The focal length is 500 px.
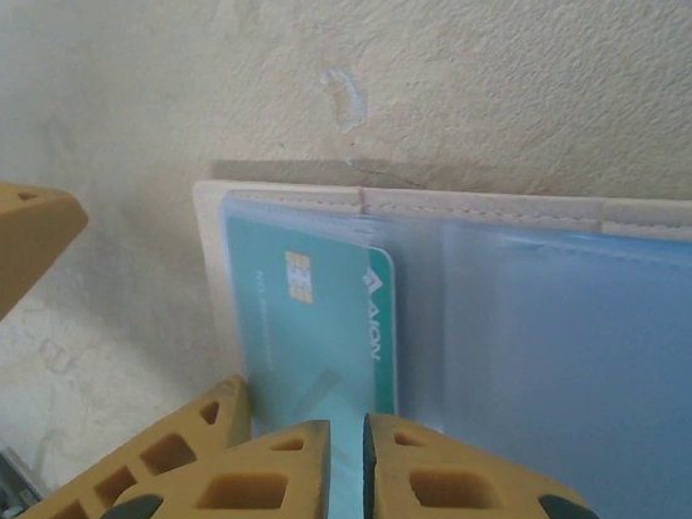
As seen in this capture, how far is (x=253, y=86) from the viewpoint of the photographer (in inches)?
4.78

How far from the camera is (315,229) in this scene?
106 mm

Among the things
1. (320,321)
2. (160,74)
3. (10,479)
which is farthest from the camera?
(10,479)

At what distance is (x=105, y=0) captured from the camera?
0.16m

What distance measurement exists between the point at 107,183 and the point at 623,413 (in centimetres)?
17.6

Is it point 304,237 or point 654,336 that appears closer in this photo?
point 654,336

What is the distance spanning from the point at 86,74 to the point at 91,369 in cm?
13.6

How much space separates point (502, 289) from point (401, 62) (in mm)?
46

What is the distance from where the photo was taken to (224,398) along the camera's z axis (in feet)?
0.41

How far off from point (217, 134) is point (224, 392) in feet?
0.23

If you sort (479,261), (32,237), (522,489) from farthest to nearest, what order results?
(32,237) → (479,261) → (522,489)

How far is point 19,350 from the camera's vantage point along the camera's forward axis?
309 mm

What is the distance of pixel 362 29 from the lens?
98 millimetres

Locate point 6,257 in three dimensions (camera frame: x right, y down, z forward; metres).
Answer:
(-0.117, -0.001, 0.170)

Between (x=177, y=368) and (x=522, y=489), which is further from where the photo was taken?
(x=177, y=368)

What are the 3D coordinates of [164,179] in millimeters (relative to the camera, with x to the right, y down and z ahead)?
(-57, -25, 157)

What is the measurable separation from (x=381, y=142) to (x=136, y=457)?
0.09m

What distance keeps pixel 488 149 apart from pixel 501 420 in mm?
50

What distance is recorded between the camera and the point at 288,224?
0.364ft

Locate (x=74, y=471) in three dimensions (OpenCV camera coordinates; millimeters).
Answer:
(-160, 126, 292)

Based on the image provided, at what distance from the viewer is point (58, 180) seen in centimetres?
21.0

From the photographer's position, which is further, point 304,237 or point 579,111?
point 304,237

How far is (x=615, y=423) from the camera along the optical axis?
0.257 ft
